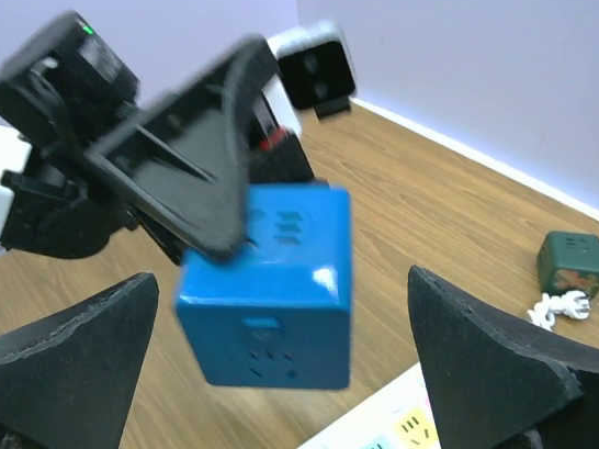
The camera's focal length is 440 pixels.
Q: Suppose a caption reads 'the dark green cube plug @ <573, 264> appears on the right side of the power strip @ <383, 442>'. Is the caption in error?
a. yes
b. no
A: b
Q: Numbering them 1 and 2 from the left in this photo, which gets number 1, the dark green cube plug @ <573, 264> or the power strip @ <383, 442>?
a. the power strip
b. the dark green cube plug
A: a
